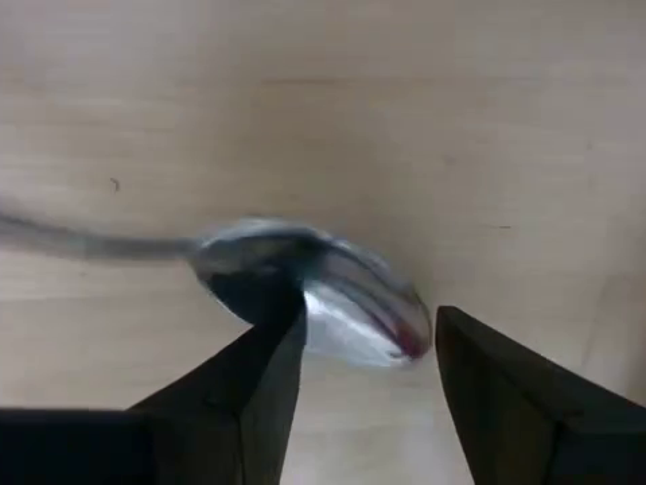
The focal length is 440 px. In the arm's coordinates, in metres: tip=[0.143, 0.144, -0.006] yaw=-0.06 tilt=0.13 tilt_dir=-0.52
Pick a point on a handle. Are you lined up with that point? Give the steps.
Handle: at (18, 228)
Going straight down, the gripper lands at: (369, 318)
Gap right in the image ≈ -0.081 m
Gap up in the image ≈ 0.025 m
Image right, in the arm's axes = (cos(yaw), sin(yaw)) = (cos(-0.06), sin(-0.06)) = (0.998, -0.060)
Image up, in the arm's axes = (-sin(yaw), cos(yaw)) = (0.060, 0.998)
Move = gap right * image right + gap up * image up = -0.081 * (0.998, -0.060) + 0.025 * (0.060, 0.998) = (-0.079, 0.030) m
New position = tip + move = (0.143, 0.144) + (-0.079, 0.030) = (0.064, 0.174) m
Length of the move = sqrt((-0.079)^2 + 0.030^2) = 0.085 m
Lined up (within 0.02 m)? 0.085 >= 0.02, so no
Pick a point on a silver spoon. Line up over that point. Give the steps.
Silver spoon: at (300, 284)
Going straight down, the gripper lands at: (369, 318)
Gap right in the image ≈ -0.017 m
Gap up in the image ≈ 0.011 m
Image right, in the arm's axes = (cos(yaw), sin(yaw)) = (cos(-0.06), sin(-0.06)) = (0.998, -0.060)
Image up, in the arm's axes = (-sin(yaw), cos(yaw)) = (0.060, 0.998)
Move = gap right * image right + gap up * image up = -0.017 * (0.998, -0.060) + 0.011 * (0.060, 0.998) = (-0.016, 0.012) m
New position = tip + move = (0.143, 0.144) + (-0.016, 0.012) = (0.127, 0.156) m
Length of the move = sqrt((-0.016)^2 + 0.012^2) = 0.02000 m
Lined up to begin with (within 0.02 m)? 0.02000 >= 0.02, so no
